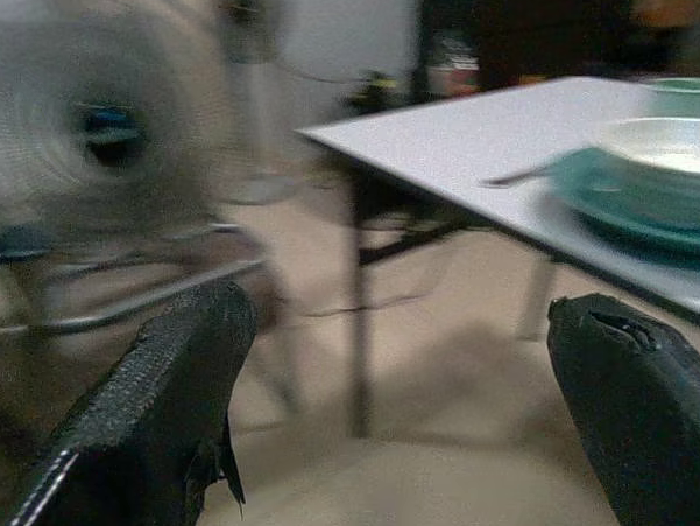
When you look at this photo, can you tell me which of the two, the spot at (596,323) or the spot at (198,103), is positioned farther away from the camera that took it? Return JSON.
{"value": "spot at (198,103)"}
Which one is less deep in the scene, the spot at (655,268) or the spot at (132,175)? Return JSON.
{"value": "spot at (655,268)"}
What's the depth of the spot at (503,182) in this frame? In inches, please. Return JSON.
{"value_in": 18.5}
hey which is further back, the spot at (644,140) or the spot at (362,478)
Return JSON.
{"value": "spot at (362,478)"}
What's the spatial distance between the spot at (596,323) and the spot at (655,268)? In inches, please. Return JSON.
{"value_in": 11.9}
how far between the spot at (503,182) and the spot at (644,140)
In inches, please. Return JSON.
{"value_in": 4.9}
